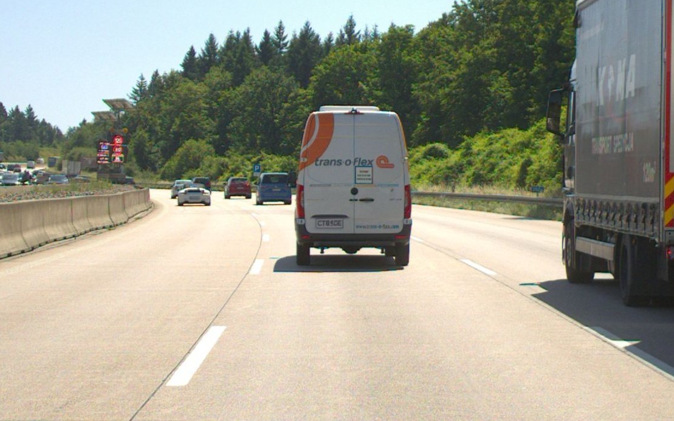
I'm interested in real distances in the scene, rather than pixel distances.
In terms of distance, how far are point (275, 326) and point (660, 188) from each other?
168 inches

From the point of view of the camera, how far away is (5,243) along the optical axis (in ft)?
124

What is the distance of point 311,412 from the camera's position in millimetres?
13789

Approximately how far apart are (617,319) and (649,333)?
216 centimetres

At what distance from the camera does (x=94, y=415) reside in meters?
13.6

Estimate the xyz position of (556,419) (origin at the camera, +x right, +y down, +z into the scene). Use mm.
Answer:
(1431, 1351, 13552)

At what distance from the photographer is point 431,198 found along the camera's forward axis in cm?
3335

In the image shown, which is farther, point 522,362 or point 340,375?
point 522,362

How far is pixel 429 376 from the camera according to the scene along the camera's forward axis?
650 inches

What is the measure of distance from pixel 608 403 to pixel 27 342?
694 centimetres

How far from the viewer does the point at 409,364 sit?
57.3 feet

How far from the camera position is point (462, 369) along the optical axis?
17.0m

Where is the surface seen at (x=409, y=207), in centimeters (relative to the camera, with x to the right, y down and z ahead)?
(116, -4, 3321)

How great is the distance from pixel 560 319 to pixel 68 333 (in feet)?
18.9

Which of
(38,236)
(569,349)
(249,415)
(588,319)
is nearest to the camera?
(249,415)

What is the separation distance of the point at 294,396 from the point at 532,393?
1755 mm

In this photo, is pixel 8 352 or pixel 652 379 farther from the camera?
pixel 8 352

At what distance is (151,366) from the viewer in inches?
675

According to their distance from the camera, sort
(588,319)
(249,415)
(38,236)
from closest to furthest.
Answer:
(249,415) → (588,319) → (38,236)

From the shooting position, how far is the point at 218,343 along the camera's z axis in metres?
19.5

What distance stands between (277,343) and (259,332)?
46.5 inches

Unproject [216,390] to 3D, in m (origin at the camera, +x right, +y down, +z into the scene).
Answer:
(-0.89, 1.31, 15.32)

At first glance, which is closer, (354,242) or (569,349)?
(569,349)
